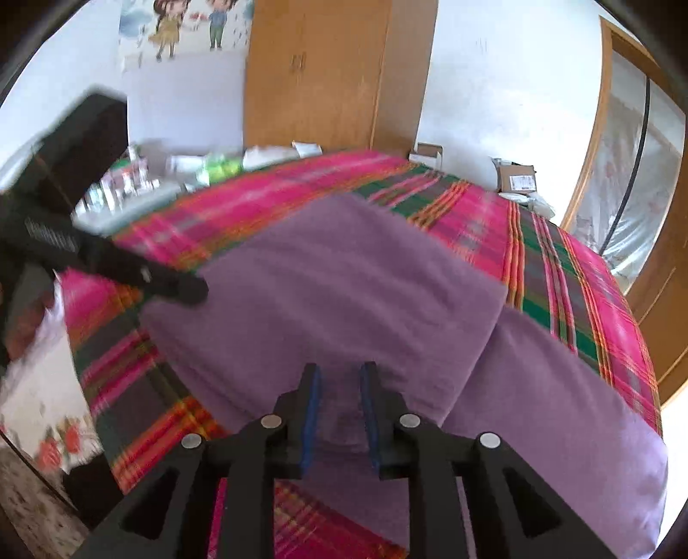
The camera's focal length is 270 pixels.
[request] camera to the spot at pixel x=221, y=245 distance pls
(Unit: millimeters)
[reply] 240
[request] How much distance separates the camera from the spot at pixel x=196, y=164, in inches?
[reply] 34.7
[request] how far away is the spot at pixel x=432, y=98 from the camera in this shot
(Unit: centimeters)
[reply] 109.6
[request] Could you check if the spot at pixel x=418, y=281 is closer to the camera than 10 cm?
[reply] no
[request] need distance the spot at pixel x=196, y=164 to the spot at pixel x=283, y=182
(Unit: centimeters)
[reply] 81.3
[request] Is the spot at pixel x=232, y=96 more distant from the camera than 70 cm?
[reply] yes
